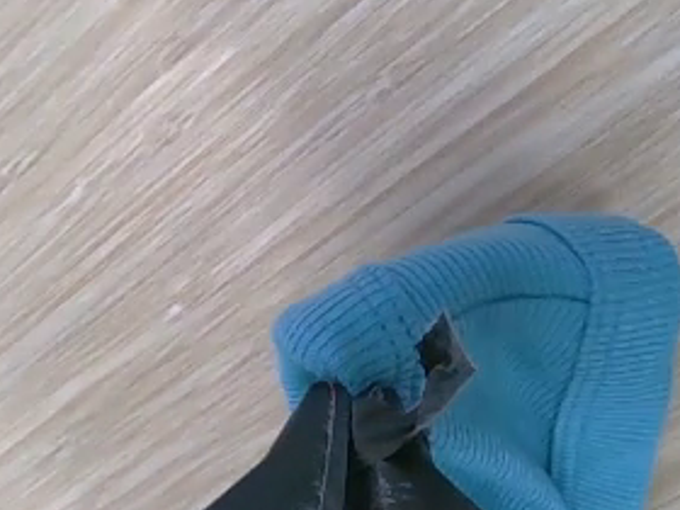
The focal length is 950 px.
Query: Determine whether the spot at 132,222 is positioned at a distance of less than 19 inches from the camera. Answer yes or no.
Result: Yes.
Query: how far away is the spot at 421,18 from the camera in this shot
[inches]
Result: Close to 8.4 inches.
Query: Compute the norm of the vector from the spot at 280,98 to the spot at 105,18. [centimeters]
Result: Roughly 5.3 centimeters.
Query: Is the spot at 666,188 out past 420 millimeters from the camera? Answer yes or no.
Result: No.
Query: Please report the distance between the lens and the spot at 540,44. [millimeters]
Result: I'd estimate 202 millimeters.
